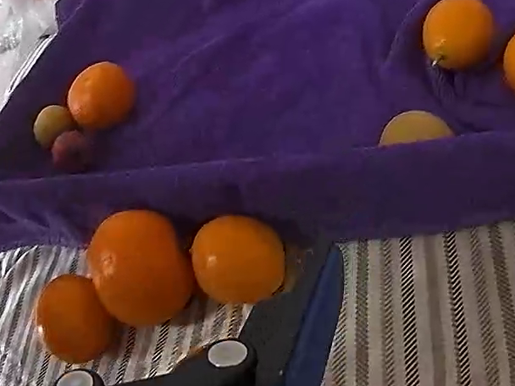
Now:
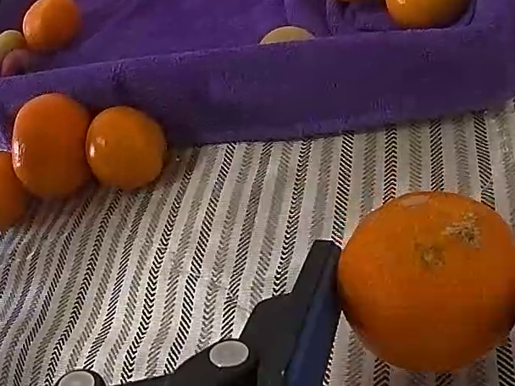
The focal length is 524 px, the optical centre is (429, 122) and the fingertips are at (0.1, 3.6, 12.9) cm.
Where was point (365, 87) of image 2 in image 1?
out of view
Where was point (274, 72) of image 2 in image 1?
[417, 173]
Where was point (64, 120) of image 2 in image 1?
[158, 239]
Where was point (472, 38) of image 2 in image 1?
out of view
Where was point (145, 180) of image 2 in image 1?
[266, 292]
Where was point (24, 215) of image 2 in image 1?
[112, 346]
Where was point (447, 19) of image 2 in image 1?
out of view
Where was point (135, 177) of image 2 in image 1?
[255, 290]
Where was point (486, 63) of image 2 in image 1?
out of view
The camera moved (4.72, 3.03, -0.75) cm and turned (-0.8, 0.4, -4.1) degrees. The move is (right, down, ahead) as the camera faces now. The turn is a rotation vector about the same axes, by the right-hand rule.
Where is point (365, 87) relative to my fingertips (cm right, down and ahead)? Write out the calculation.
Match in image 1: out of view, so can't triangulate
Depth ≈ 17.4 cm
Right of the camera = (x - centre x) · depth / focal length = (365 - 429) · 17.4 / 524 = -2.1 cm
Down from the camera = (y - centre y) · depth / focal length = (87 - 122) · 17.4 / 524 = -1.2 cm
From the fingertips = (right, down, depth) - fingertips = (-2.1, -1.2, 17.4) - (0.1, 3.6, 12.9) = (-2.2, -4.8, 4.5) cm
Is that point where the fingertips would close? no
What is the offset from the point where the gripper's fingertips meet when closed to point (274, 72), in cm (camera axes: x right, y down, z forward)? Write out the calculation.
Match in image 1: (417, 173)
Lens distortion: small
Corrected for the turn = (417, 173) rotated by (0.8, -0.4, 4.1) degrees = (410, 165)
Disparity in x = 410 - 274 = 136 px
Pixels from centre = 410 - 429 = -19 px
Depth = (focal length · move right - pixels from centre · move ahead) / disparity = (524 · 4.72 - (-19) · (-0.75)) / 136 = (2473.28 - 14.25) / 136 = 2459.03 / 136 = 18.1 cm
Right of the camera ≈ -5.5 cm
Down from the camera ≈ -1.8 cm
From the fingertips = (right, down, depth) - fingertips = (-5.5, -1.8, 18.1) - (0.1, 3.6, 12.9) = (-5.6, -5.4, 5.2) cm
Is that point where the fingertips would close? no
